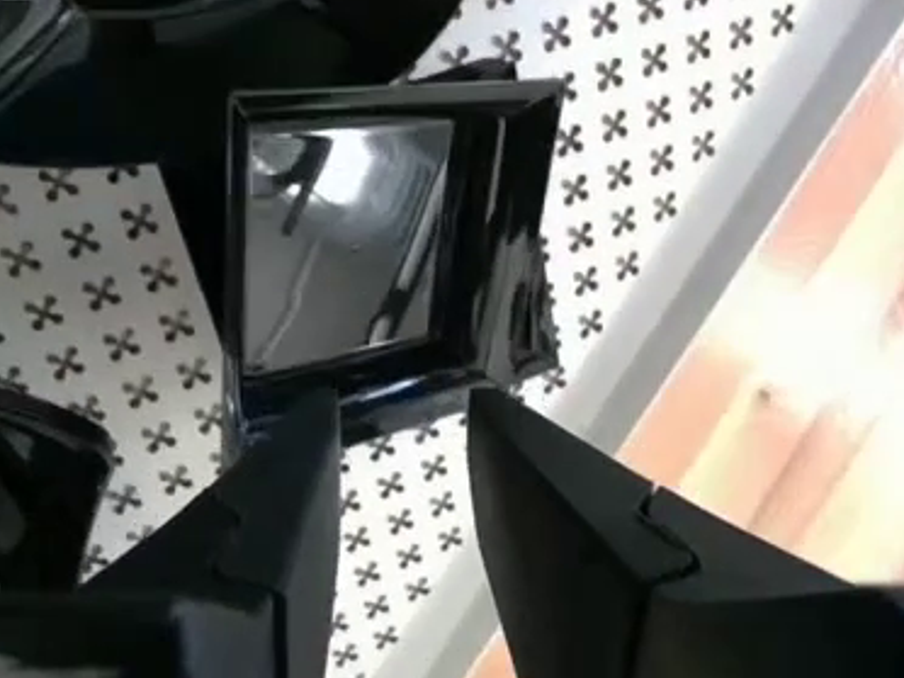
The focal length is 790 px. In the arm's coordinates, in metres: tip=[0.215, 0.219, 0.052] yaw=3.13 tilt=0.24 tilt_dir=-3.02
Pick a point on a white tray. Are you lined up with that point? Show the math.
White tray: pixel (715, 44)
Where the gripper would land: (346, 318)
Gap right in the picture ≈ 0.088 m
Gap up in the picture ≈ 0.049 m
Picture right, in the arm's axes = (cos(yaw), sin(yaw)) = (cos(3.13), sin(3.13)) = (-1.000, 0.012)
Picture up, in the arm's axes = (-sin(yaw), cos(yaw)) = (-0.012, -1.000)
Move = gap right × picture right + gap up × picture up = 0.088 × (-1.000, 0.012) + 0.049 × (-0.012, -1.000) = (-0.089, -0.048) m
Goal = tip + move = (0.215, 0.219) + (-0.089, -0.048) = (0.126, 0.171) m
Length of the move = √((-0.089)² + (-0.048)²) = 0.101 m
Lined up (within 0.02 m)? 0.101 ≥ 0.02, so no
